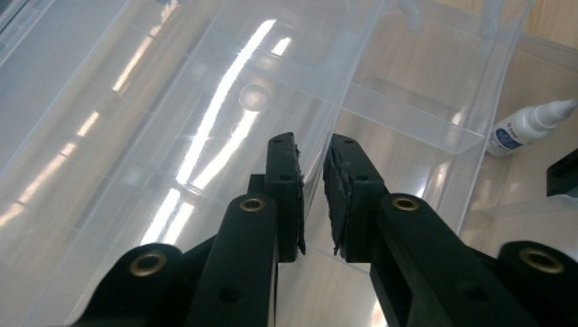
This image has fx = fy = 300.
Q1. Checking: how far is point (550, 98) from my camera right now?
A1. Somewhere near 30.5 centimetres.

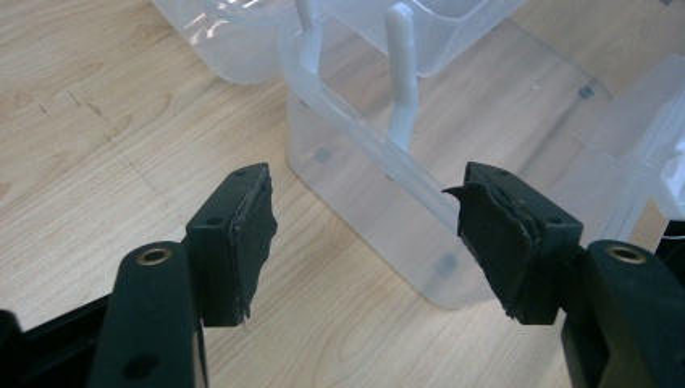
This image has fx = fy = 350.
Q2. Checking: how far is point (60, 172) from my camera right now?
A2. Somewhere near 23.2 centimetres.

